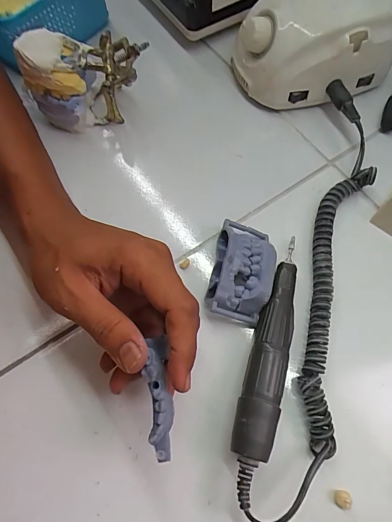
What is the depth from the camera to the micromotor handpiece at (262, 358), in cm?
26.4
